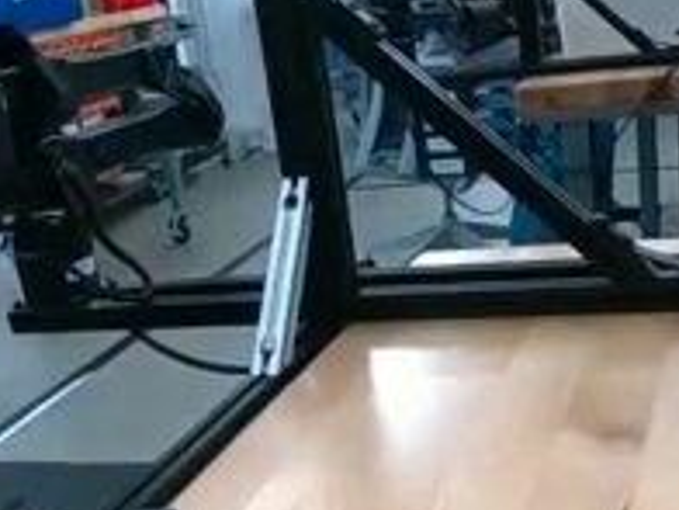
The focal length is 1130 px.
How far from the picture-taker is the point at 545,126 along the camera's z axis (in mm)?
2145

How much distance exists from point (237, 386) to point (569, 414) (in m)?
0.215

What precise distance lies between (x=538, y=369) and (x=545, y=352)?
0.111ft

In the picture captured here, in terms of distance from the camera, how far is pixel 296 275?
2.514ft

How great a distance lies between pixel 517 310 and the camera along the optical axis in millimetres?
788

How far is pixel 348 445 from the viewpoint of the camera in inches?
24.29

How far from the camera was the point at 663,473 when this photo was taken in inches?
20.74

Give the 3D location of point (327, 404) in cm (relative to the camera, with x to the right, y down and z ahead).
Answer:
(-0.7, 9.0, 68.1)

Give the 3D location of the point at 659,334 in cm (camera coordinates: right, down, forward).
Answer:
(20.3, 5.1, 70.7)

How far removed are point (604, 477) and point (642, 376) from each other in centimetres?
13.1

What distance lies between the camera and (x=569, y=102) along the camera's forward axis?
81.88 inches

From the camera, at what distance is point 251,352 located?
31.37 inches

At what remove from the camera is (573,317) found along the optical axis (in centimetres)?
76.1

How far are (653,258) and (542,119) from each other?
1407 mm

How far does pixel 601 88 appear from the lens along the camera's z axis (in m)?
2.041

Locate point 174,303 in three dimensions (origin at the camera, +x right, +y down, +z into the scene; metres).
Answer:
(-0.124, 0.039, 0.876)

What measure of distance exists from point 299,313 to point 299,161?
0.352 feet
